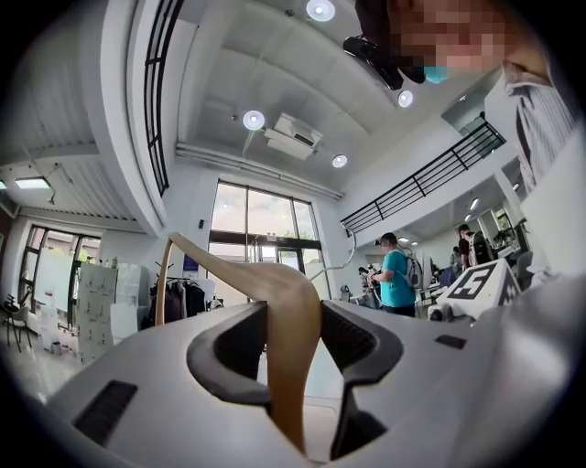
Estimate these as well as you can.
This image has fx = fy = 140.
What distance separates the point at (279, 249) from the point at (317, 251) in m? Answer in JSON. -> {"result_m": 1.44}
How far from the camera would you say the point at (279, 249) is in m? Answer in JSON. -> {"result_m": 3.93}
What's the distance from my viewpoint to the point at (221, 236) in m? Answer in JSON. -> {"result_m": 3.16}
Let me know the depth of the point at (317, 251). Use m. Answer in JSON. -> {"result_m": 4.67}
